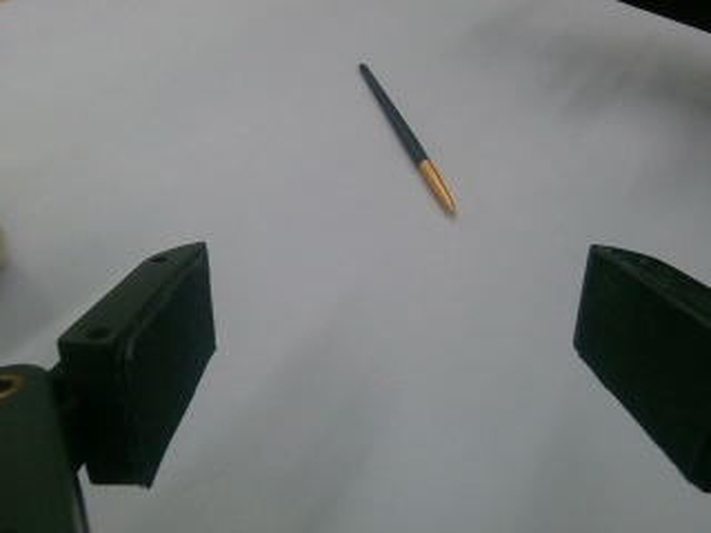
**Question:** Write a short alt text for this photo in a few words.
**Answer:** Dark and gold pen-like object beyond open gripper

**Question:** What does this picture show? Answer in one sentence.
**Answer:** A thin dark pen-like object with a gold-coloured end lies on a plain pale surface, with two black gripper fingers open in the foreground.

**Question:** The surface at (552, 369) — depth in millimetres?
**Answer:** About 209 millimeters.

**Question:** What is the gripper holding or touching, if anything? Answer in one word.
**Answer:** Nothing

